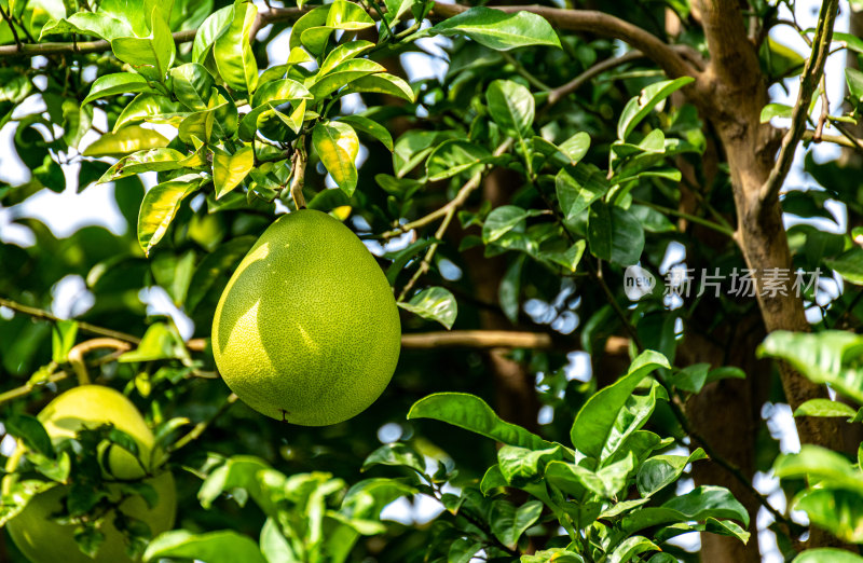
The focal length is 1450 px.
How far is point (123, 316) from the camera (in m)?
1.681
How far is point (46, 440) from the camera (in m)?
1.269
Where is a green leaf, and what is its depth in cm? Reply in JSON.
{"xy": [475, 419], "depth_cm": 100.0}
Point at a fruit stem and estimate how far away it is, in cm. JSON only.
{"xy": [299, 173], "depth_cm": 106.7}
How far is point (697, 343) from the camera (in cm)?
149.3
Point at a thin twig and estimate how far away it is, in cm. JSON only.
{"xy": [448, 220], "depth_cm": 132.8}
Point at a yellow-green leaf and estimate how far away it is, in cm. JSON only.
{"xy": [126, 141], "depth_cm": 115.7}
